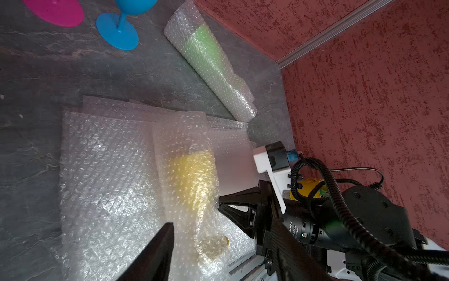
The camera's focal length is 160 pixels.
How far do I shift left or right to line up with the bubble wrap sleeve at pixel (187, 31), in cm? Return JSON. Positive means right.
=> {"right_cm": -7.9}
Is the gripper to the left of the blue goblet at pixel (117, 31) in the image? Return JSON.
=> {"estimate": false}
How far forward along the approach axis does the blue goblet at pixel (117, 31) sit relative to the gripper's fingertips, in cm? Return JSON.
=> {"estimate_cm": 32.3}
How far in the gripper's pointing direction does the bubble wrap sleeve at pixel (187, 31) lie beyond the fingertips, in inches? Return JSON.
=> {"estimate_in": 14.3}
